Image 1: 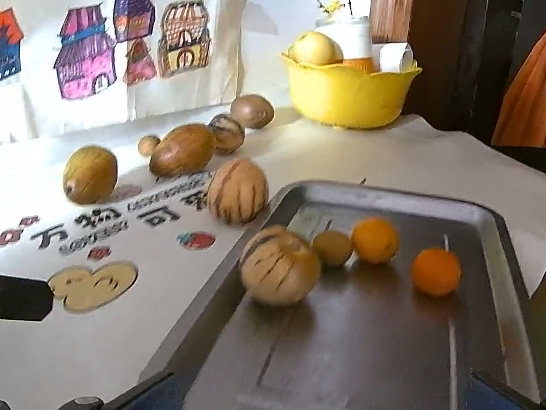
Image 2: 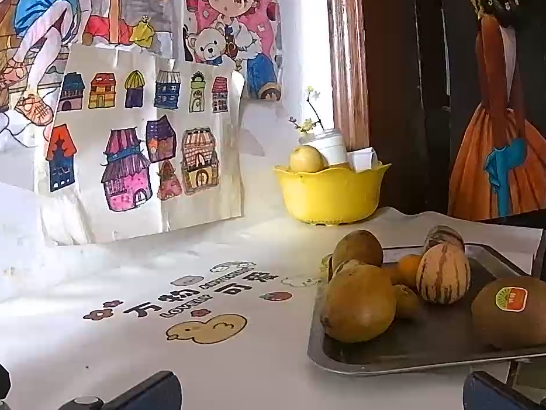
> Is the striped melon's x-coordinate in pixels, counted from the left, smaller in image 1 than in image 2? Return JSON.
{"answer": "yes"}
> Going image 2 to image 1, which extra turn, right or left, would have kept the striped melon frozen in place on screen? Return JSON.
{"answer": "left"}
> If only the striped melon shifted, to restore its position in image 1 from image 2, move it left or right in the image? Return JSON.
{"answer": "left"}
